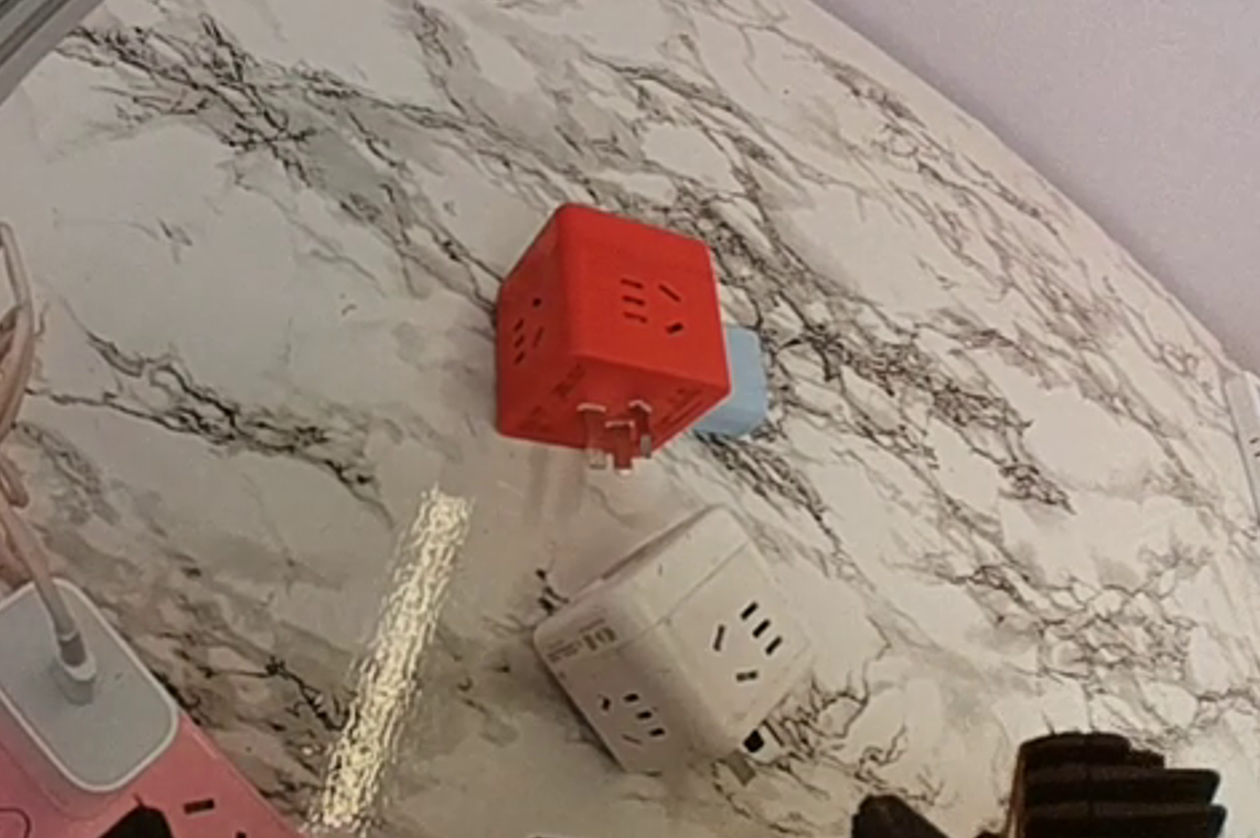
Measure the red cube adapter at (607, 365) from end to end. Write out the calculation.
Real span ≈ 7.7 cm
Endpoints: (583, 446), (648, 228)
Span in pixels = √((648 - 583)² + (446 - 228)²) = 227 px
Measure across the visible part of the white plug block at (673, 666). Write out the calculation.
Real span ≈ 6.9 cm
Endpoints: (593, 725), (779, 590)
Span in pixels = √((779 - 593)² + (725 - 590)²) = 230 px
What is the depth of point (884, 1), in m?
0.571
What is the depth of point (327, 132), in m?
0.339
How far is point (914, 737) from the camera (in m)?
0.322
